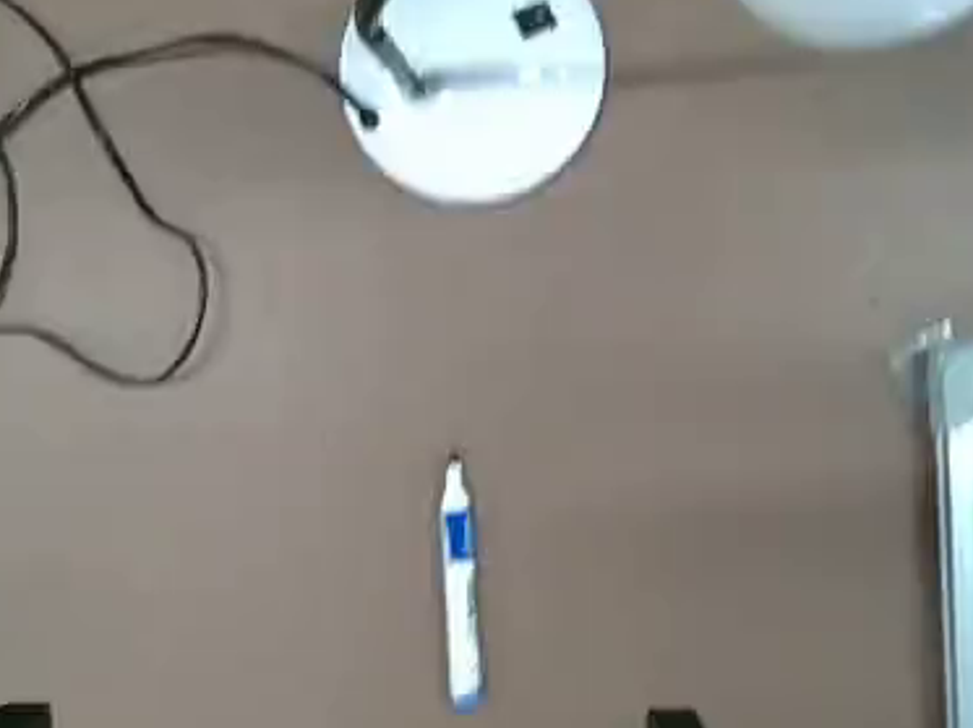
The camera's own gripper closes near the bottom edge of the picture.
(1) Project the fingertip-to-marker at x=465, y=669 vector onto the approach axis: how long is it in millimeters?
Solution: 368
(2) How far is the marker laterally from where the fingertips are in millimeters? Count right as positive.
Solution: 32
